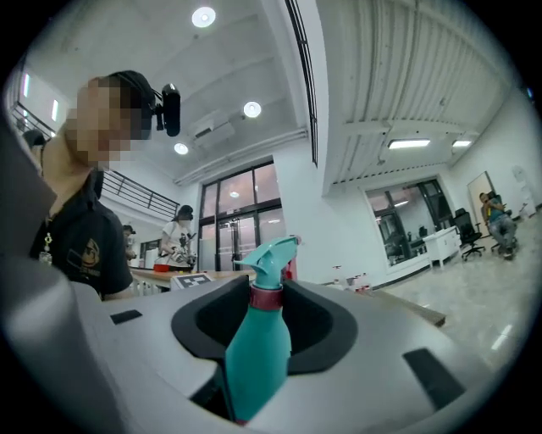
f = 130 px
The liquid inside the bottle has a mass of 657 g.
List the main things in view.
Spray bottle, gripper, people, tables, office chair, windows, doors, ceiling lights
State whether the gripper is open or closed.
Open, around an object
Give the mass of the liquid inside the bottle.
657 g
Between the pink collar at (265, 297) and the spot at (319, 278), how far is it? (in m)
3.29
Estimate the camera's range to the spot at (338, 218). (in m)
2.99
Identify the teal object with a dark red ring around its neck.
It is a spray bottle.
